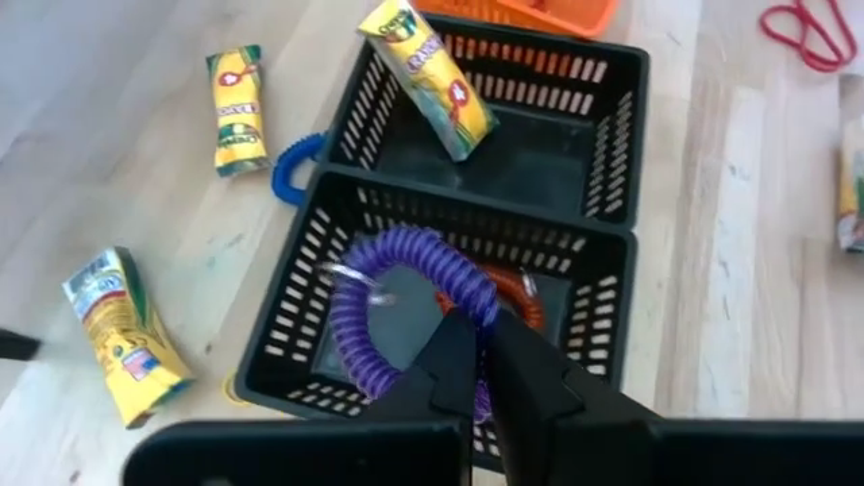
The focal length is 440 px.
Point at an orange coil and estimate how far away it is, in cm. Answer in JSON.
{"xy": [508, 281], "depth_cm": 23.5}
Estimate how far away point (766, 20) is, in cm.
31.3
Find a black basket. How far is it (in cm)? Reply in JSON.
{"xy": [562, 87], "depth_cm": 26.3}
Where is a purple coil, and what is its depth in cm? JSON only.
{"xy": [409, 247], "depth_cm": 11.0}
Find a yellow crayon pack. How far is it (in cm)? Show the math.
Location: (407, 42)
Edges: (407, 92), (451, 60)
Size in the image = √((451 - 407)² + (92 - 60)²) = 54 px
Actual size ≈ 3.0 cm
Distance = focal length × actual size / size in the image = 440 × 3.0 / 54 = 24.4 cm
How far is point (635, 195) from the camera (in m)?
0.207
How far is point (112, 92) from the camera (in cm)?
30.1
